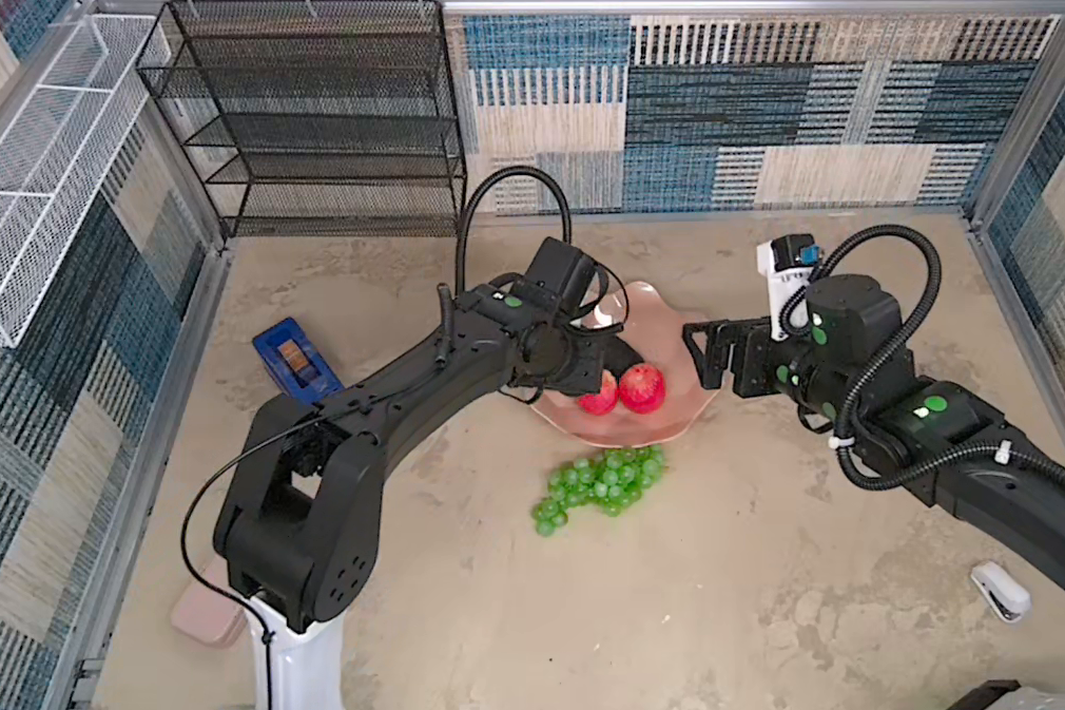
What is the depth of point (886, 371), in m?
0.588
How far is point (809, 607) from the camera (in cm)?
86.8
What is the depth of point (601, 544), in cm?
92.1
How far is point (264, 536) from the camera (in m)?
0.516
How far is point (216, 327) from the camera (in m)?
1.120
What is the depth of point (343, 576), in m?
0.522
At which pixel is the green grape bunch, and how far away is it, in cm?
(608, 480), 90.0 cm
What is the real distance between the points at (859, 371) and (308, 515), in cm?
40.9
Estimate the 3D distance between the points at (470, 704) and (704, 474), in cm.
36.3
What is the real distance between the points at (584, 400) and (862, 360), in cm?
43.1
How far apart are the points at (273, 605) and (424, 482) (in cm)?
42.4
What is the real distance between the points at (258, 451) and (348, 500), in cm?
6.4
